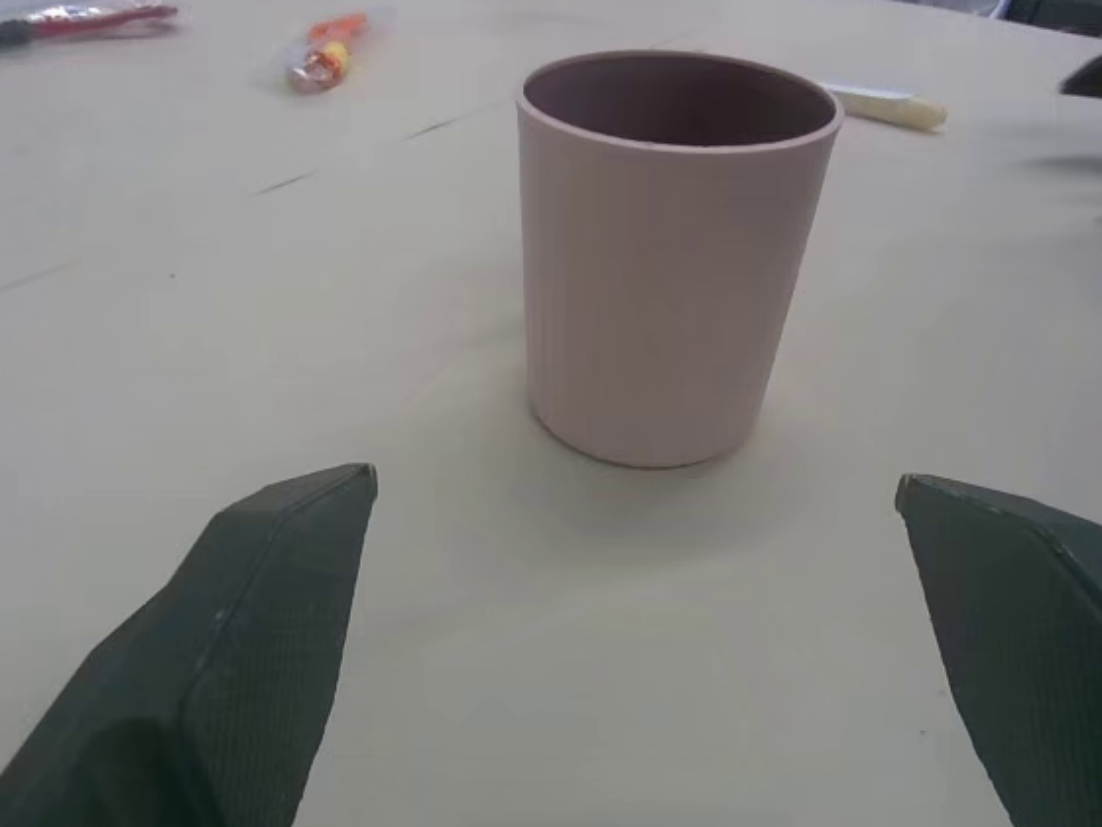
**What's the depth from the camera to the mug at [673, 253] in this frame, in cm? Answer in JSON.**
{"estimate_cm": 17.3}

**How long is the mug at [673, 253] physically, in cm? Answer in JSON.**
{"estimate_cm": 11.1}

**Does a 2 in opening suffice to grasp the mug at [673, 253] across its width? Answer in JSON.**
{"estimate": false}

